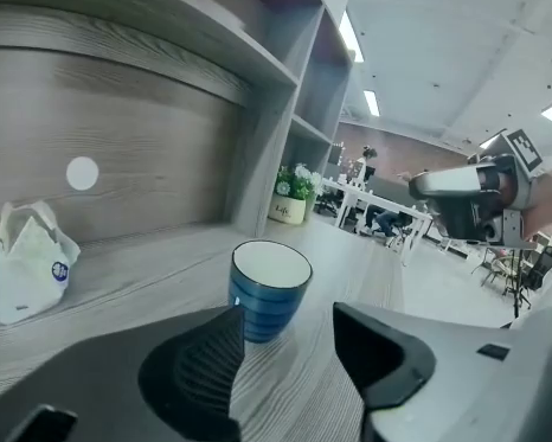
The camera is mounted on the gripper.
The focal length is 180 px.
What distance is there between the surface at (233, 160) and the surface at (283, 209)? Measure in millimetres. Around 203 mm, point to point.
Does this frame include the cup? yes
